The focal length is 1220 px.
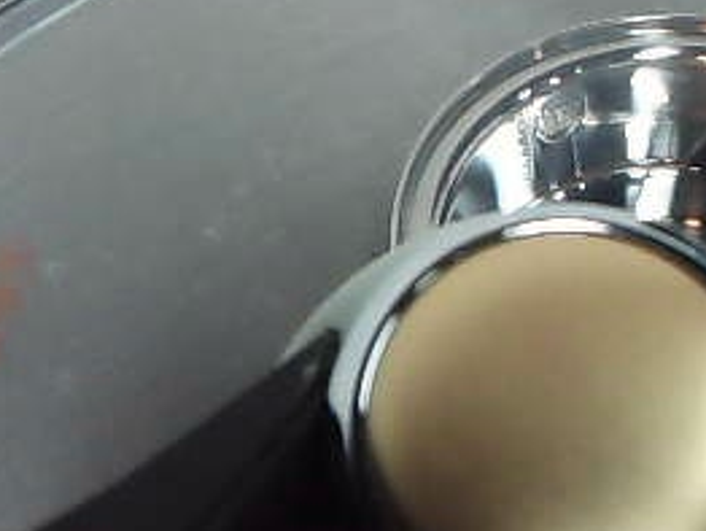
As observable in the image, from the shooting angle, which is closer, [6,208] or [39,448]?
[39,448]

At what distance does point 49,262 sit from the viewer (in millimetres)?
212

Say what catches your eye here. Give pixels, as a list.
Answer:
- lid (171, 171)

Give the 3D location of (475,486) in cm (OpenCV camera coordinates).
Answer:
(1.0, 1.9, 10.6)

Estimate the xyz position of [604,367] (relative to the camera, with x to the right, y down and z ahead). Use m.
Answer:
(0.022, 0.009, 0.108)

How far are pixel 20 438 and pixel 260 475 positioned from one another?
0.331 ft

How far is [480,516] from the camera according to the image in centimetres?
10.5

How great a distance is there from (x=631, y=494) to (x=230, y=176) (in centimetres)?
13.1

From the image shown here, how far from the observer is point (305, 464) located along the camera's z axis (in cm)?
11.8

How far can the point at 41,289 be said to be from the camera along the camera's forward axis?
210 mm

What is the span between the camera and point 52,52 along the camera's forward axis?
0.743 ft

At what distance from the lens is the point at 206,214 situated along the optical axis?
0.218 m

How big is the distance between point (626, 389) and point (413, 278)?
0.072 feet

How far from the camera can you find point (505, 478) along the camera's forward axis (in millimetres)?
105

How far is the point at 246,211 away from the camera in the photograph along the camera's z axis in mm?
218

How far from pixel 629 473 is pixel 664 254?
0.021 metres

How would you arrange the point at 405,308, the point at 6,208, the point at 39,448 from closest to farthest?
the point at 405,308 < the point at 39,448 < the point at 6,208
